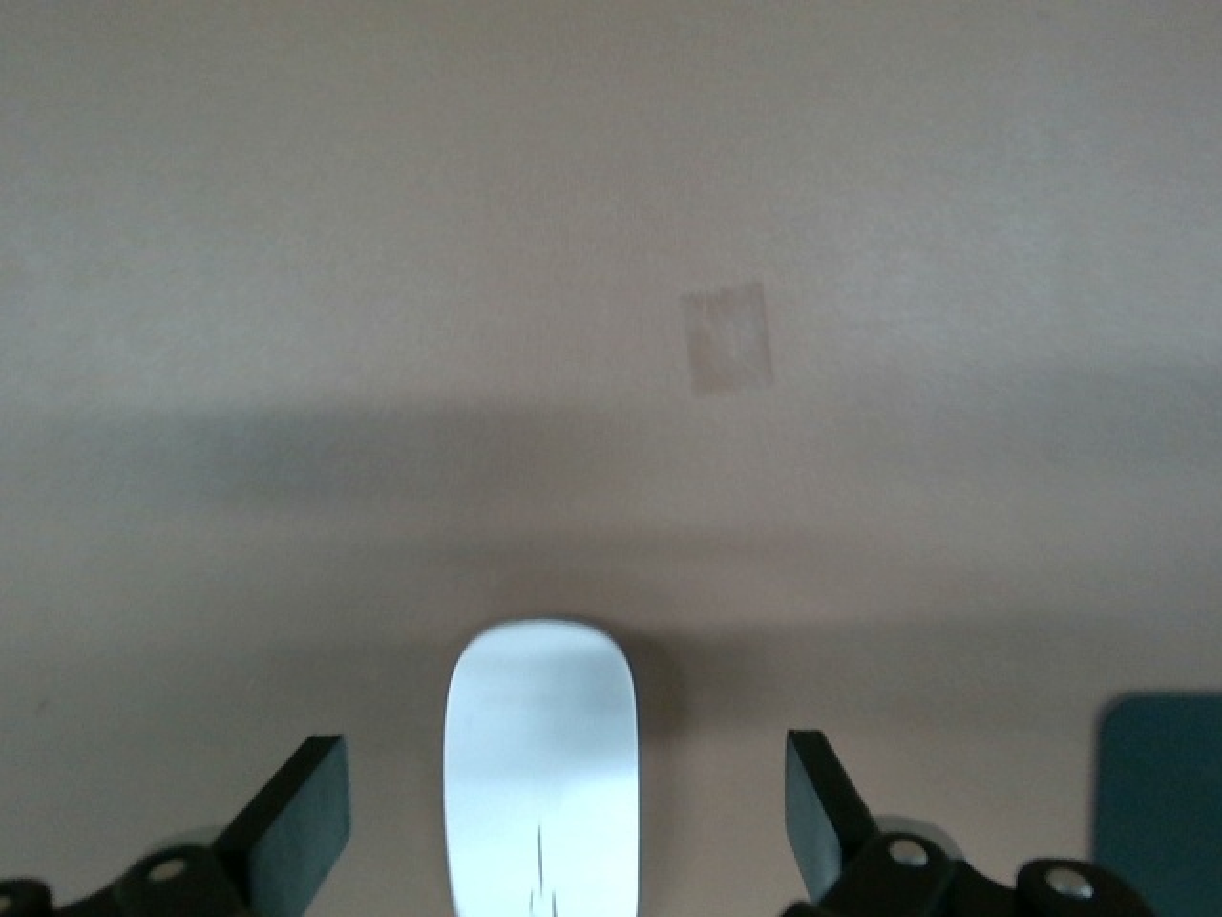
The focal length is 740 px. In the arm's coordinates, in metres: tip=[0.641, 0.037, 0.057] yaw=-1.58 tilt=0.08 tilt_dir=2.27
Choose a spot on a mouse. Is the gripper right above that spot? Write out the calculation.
Mouse: pixel (541, 761)
Where the gripper would land: (595, 645)
Gap right in the picture ≈ -0.017 m
Gap up in the picture ≈ -0.034 m
Picture right, in the arm's axes = (cos(yaw), sin(yaw)) = (cos(-1.58), sin(-1.58)) = (-0.009, -1.000)
Picture up, in the arm's axes = (-sin(yaw), cos(yaw)) = (1.000, -0.009)
Move = gap right * picture right + gap up * picture up = -0.017 * (-0.009, -1.000) + (-0.034) * (1.000, -0.009) = (-0.034, 0.017) m
New position = tip + move = (0.641, 0.037) + (-0.034, 0.017) = (0.607, 0.054) m
Distance to move = sqrt((-0.034)^2 + 0.017^2) = 0.038 m
Lined up (within 0.02 m)? 0.038 >= 0.02, so no
